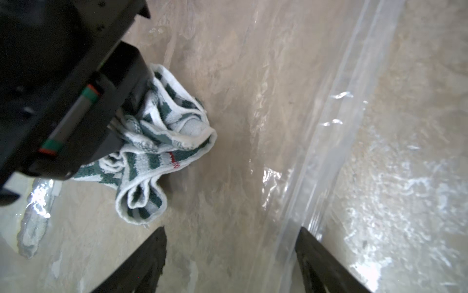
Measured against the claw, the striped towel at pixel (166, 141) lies left.
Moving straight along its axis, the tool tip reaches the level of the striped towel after 40 millimeters.
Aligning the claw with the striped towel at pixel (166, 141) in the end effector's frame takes 46 millimeters to the left and 39 millimeters up.
